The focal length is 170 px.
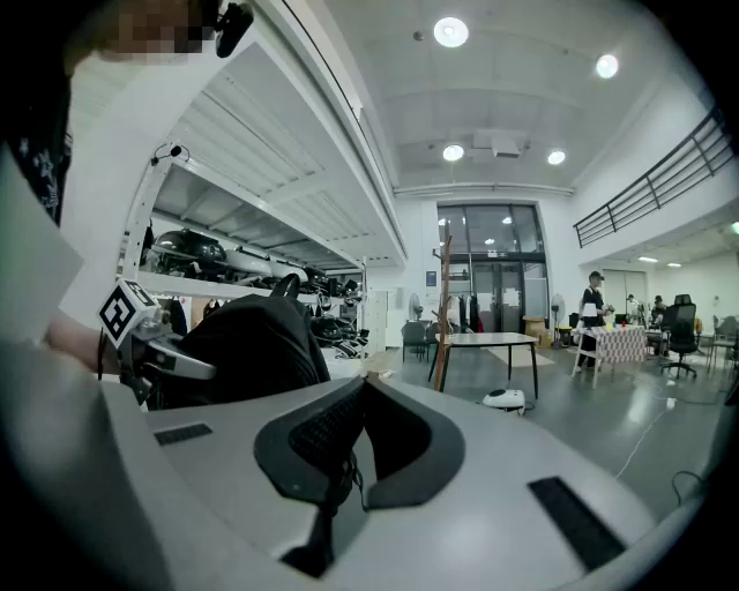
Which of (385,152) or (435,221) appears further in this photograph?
(435,221)

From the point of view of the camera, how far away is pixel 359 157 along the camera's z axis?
1664mm

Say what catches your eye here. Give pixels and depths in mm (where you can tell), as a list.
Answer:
- coat rack (445, 306): 1121 mm
- backpack (249, 341)

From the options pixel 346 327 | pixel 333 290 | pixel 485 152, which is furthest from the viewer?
pixel 485 152

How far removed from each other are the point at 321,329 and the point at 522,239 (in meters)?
6.590

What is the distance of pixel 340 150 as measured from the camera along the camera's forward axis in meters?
1.291

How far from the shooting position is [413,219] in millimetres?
5440

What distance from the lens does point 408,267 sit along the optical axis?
5.377 m

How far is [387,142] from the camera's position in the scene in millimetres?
3778

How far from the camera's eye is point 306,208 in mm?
2662

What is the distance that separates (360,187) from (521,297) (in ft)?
18.462

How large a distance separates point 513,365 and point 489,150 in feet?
17.747

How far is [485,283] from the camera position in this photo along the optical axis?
191.04 inches

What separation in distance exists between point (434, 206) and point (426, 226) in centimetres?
83.0

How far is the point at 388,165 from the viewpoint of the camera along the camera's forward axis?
4.379 m

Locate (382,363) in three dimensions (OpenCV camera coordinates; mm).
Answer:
(257, 1459, 3502)

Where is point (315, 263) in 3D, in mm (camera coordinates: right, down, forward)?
(-640, -347, 1984)

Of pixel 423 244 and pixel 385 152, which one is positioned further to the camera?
pixel 423 244
